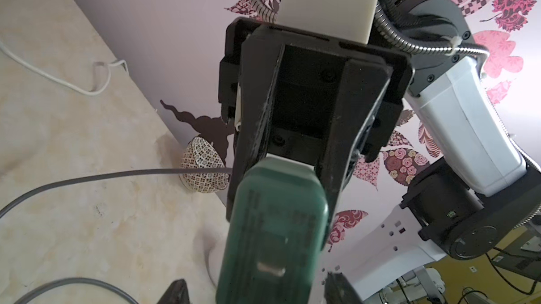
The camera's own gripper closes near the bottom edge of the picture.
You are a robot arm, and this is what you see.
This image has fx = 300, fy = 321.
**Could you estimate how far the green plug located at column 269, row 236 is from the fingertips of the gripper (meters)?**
0.024 m

